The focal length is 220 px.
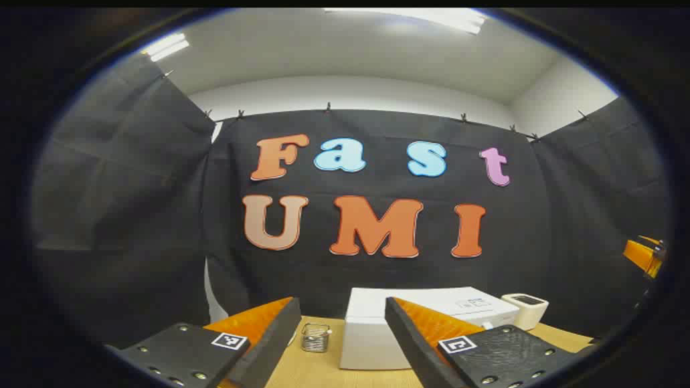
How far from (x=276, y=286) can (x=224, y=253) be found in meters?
0.352

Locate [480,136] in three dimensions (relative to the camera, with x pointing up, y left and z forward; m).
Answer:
(0.394, -0.763, 1.008)

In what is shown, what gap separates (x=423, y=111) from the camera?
1510 millimetres

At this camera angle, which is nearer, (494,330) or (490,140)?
(494,330)

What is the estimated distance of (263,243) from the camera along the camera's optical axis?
915mm

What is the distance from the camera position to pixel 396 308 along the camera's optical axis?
0.112m

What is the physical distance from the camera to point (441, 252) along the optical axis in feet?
2.634

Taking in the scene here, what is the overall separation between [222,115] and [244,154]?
682mm

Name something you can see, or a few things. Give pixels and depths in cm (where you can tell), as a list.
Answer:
- small wire-mesh cup [314, 338]
- microwave [376, 330]: 33.0 cm

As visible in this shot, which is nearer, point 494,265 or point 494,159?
point 494,265

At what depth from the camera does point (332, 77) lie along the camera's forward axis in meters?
1.504

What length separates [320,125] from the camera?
1058 millimetres

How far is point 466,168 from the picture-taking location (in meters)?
0.944

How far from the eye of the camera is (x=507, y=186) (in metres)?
0.826

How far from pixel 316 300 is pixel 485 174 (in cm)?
105.8

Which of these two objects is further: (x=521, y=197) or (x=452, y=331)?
(x=521, y=197)

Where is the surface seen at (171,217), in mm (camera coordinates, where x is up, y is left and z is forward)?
(-94, 793, 738)

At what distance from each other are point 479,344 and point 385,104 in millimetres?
1683
